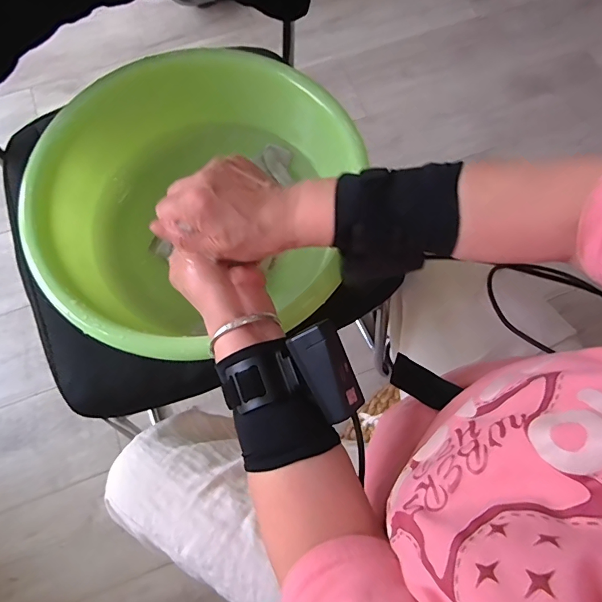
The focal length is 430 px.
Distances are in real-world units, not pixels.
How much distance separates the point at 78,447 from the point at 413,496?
81.0 centimetres

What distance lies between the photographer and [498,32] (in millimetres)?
1188

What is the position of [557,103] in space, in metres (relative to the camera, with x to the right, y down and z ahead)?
(0.662, -0.509, 1.107)

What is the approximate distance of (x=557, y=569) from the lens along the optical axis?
6.56 inches

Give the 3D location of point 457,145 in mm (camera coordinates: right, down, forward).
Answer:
(395, -390, 1082)

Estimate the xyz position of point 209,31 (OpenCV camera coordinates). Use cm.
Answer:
(-24.8, -72.9, 116.1)

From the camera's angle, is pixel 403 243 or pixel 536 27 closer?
pixel 403 243

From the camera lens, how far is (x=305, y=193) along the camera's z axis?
317mm

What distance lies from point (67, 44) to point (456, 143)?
1050 mm

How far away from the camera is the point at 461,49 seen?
1.141m

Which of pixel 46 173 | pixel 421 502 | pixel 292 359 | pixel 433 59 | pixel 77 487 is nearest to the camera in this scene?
pixel 421 502

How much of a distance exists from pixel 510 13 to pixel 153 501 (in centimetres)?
148.2

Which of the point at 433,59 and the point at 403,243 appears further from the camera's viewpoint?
the point at 433,59

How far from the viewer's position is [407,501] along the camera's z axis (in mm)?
248

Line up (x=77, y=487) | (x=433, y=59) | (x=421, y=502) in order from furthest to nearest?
(x=433, y=59)
(x=77, y=487)
(x=421, y=502)

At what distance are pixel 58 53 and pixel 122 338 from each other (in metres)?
1.140

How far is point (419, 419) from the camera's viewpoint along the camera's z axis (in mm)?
386

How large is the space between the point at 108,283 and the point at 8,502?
67.4cm

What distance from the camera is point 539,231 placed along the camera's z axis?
0.288 m

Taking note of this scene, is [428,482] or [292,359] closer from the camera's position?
[428,482]

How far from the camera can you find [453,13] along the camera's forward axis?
48.49 inches

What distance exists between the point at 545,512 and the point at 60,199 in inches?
19.32

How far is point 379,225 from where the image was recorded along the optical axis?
0.308m
